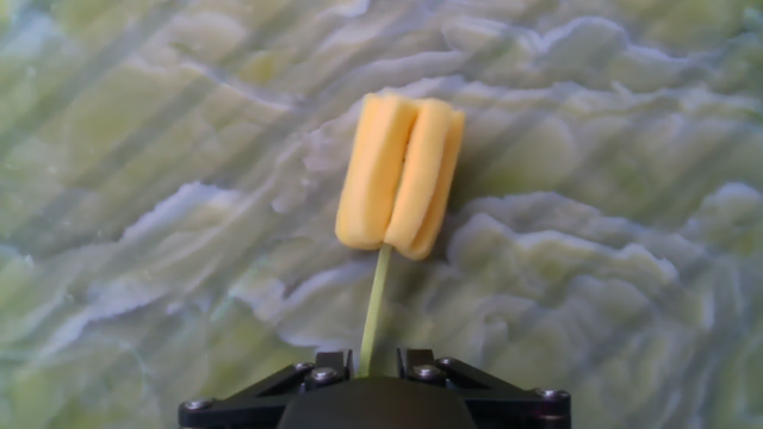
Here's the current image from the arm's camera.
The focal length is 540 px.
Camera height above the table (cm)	28
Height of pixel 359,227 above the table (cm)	4
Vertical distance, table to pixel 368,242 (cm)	3
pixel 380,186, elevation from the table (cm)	4
